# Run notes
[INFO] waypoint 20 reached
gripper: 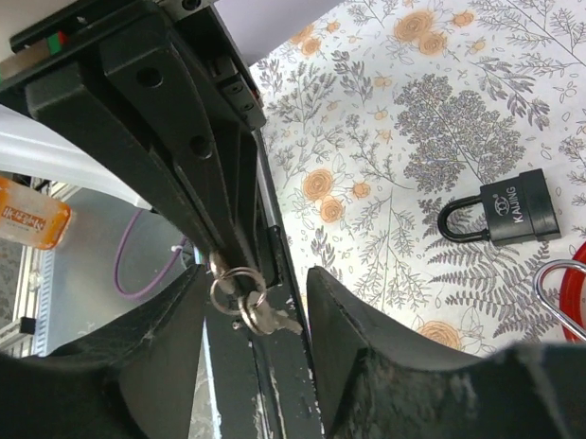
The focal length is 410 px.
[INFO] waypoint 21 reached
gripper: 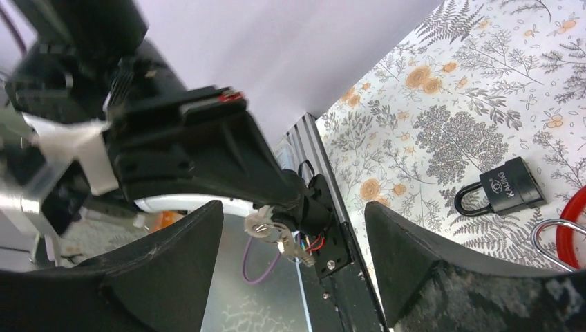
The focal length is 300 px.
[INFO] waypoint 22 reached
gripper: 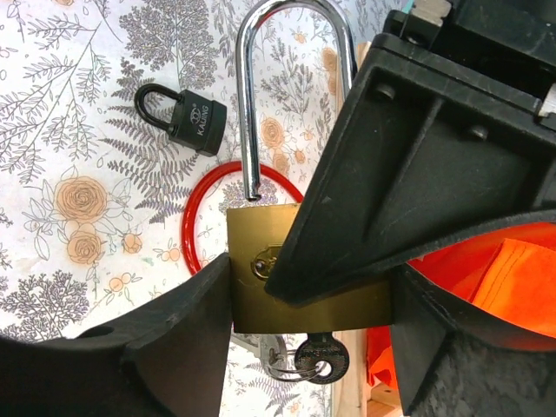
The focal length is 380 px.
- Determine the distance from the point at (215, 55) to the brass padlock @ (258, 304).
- 14.5 inches
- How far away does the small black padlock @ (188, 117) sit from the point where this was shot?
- 14.8 inches
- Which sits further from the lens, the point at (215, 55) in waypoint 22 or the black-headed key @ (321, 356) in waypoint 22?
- the point at (215, 55) in waypoint 22
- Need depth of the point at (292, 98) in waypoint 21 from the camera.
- 28.3 inches
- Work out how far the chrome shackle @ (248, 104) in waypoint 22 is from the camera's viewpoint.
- 6.0 inches
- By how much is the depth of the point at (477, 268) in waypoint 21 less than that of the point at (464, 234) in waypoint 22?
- 1.6 inches
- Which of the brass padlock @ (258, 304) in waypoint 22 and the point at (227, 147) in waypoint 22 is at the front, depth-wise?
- the brass padlock @ (258, 304) in waypoint 22
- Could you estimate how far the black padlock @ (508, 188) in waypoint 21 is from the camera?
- 13.0 inches
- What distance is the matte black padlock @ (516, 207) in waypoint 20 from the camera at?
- 13.5 inches
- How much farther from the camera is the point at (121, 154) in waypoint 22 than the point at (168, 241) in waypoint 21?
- 10.5 inches
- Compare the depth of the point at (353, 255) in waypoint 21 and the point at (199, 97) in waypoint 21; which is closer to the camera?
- the point at (199, 97) in waypoint 21
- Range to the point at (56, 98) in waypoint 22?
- 12.8 inches
